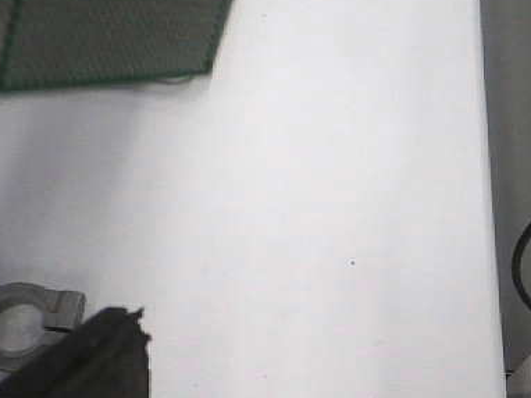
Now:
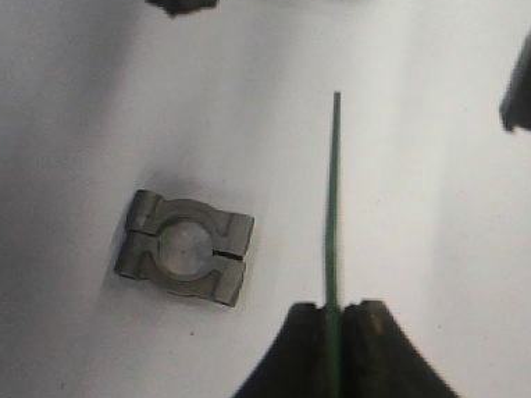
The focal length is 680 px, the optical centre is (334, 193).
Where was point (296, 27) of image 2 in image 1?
[131, 124]
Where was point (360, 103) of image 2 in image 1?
[190, 184]
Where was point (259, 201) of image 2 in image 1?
[93, 277]
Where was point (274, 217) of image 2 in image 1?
[108, 292]
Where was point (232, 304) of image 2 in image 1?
hidden
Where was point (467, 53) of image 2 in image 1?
[288, 134]
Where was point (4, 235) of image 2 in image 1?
out of view
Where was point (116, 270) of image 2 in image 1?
out of view
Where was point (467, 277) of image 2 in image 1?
[292, 329]
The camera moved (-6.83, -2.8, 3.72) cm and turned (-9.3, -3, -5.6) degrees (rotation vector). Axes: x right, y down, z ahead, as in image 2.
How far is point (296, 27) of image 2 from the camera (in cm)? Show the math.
In image 1: (131, 124)
Lens distortion: small
Without the rotation = (131, 124) rotated by (9.3, 3, 5.6) degrees = (177, -7)
Disparity in x = 177 − 296 = -119 px
Pixels from centre = 177 − 334 = -157 px
Depth = (focal length × move right − pixels from centre × move ahead) / disparity = (680 × (-6.83) − (-157) × 3.72) / (-119) = (-4644.4 − (-584.04)) / (-119) = -4060.36 / (-119) = 34.1 cm
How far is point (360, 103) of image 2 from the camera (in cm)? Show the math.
In image 1: (190, 184)
Lens distortion: small
Without the rotation = (190, 184) rotated by (9.3, 3, 5.6) degrees = (232, 61)
Disparity in x = 232 − 360 = -128 px
Pixels from centre = 232 − 334 = -102 px
Depth = (focal length × move right − pixels from centre × move ahead) / disparity = (680 × (-6.83) − (-102) × 3.72) / (-128) = (-4644.4 − (-379.44)) / (-128) = -4264.96 / (-128) = 33.3 cm
